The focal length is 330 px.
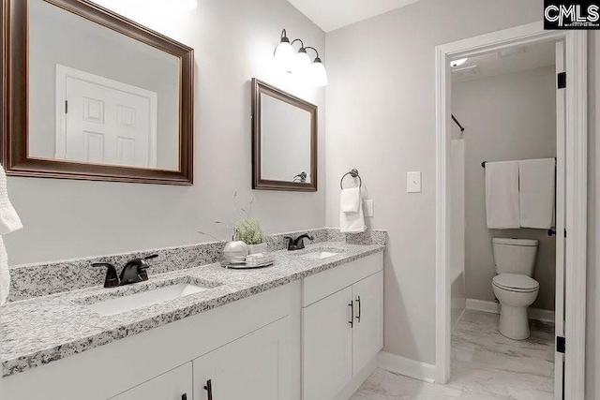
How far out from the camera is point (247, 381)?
1.18m

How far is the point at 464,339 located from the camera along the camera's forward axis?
9.11ft

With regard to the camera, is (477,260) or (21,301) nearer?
(21,301)

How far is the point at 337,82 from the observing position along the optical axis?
2.56 meters

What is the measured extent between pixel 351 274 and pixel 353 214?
57cm

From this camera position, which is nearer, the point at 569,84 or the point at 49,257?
the point at 49,257

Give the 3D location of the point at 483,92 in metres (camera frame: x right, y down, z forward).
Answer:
(1.91, -1.13, 3.46)

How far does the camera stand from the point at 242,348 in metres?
1.17

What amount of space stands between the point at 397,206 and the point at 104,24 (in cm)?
190

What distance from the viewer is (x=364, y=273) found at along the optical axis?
206cm

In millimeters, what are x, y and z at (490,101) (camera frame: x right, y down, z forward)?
(1970, -1016, 3424)

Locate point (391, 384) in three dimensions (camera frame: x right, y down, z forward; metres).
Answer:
(0.58, 1.18, 2.12)

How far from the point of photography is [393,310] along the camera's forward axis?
2307 mm

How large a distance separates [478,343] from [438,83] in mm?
2074

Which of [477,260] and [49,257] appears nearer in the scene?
[49,257]

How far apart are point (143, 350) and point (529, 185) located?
3.48m

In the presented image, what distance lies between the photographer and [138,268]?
127 centimetres

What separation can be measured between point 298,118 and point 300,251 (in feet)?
3.01

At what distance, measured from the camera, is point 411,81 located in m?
2.24

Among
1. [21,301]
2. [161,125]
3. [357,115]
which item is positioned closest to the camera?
[21,301]

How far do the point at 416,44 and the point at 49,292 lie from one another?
93.9 inches

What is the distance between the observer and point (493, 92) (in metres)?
3.40

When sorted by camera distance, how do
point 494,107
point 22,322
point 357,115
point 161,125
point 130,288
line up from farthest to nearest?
point 494,107
point 357,115
point 161,125
point 130,288
point 22,322
